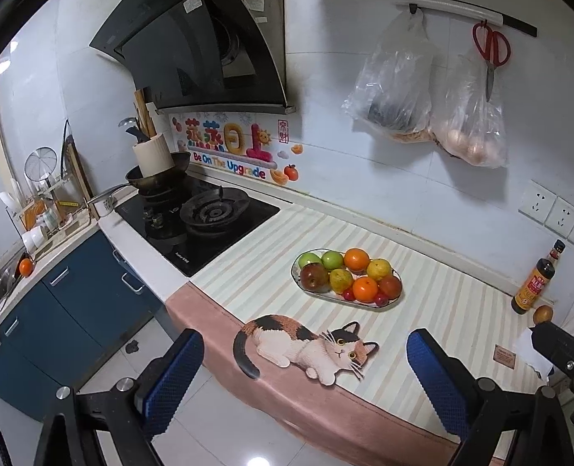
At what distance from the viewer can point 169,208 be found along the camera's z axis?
942 millimetres

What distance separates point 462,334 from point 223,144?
106.6 centimetres

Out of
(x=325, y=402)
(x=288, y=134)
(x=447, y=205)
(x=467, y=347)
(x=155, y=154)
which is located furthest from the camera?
(x=155, y=154)

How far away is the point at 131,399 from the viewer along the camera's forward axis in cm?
6.0

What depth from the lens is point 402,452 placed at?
28.2 centimetres

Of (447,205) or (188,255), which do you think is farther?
(188,255)

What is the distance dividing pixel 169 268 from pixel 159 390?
0.684 meters

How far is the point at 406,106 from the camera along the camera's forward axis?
17.31 inches

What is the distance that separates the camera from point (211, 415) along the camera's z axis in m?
0.949

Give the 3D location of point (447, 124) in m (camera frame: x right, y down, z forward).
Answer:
(0.315, -0.228, 0.404)

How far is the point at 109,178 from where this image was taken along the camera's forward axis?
1.022 meters

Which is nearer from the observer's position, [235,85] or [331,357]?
[331,357]

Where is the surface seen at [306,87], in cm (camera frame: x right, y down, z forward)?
(5.0, -42.2, 64.7)

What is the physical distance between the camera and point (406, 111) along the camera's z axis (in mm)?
447

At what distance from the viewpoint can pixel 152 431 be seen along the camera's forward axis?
0.190 feet

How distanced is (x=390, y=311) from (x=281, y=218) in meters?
0.463

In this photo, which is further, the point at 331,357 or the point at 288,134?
the point at 288,134

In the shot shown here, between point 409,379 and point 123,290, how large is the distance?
4.502ft

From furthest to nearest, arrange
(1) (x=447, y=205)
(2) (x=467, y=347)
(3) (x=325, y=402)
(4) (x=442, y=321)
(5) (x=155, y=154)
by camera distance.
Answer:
1. (5) (x=155, y=154)
2. (1) (x=447, y=205)
3. (4) (x=442, y=321)
4. (2) (x=467, y=347)
5. (3) (x=325, y=402)

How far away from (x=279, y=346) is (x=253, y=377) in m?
0.086

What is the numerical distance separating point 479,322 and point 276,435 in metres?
0.960

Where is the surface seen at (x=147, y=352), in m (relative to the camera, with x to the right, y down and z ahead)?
(-0.840, 0.676, 1.220)

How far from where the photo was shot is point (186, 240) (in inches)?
30.46
